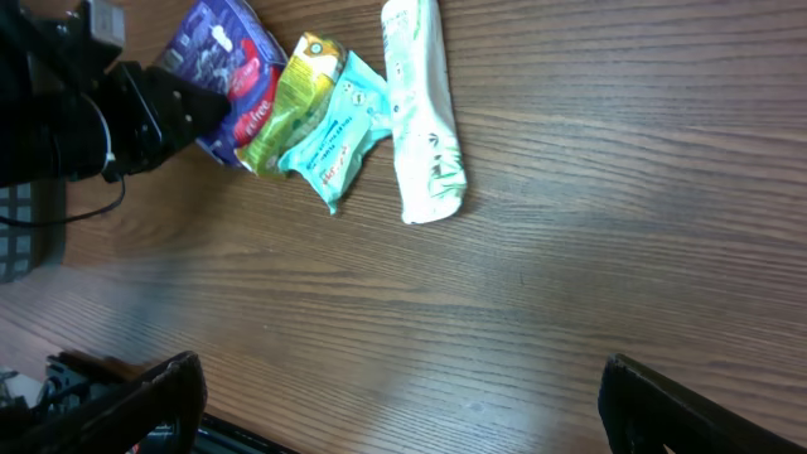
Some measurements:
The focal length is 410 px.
Measuring sideways from the purple packet at (222,52), which edge of the frame, right or left, could a ruler reach only in the longest distance? Answer: right
If the camera pans steadily, which direction, right or left, makes the purple packet at (222,52) drop out of view soonest? Answer: right
Suppose the picture is drawn on a screen starting at its top row. Which shows up first, the white squeeze tube or the purple packet at (222,52)? Answer: the purple packet
